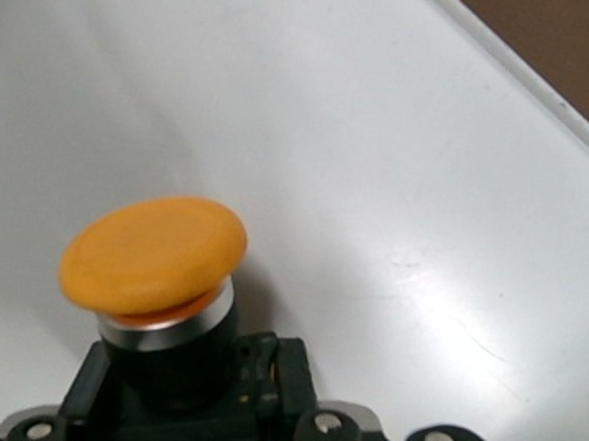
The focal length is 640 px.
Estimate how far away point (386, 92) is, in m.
0.177
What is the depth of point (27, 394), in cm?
17.4
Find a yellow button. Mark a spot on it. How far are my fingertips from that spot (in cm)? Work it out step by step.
Where the fingertips would meet: at (196, 372), depth ≈ 16.4 cm
Yellow button: at (153, 254), depth ≈ 13.1 cm
Ahead = object depth - fingertip depth = 13.1 - 16.4 = -3.3 cm
Right of the fingertips ≈ -0.7 cm
Down from the fingertips ≈ -3.6 cm
Distance = √(ahead² + right² + down²) = √((-3.3)² + (-0.7)² + (-3.6)²) = 4.9 cm
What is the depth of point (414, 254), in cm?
18.0
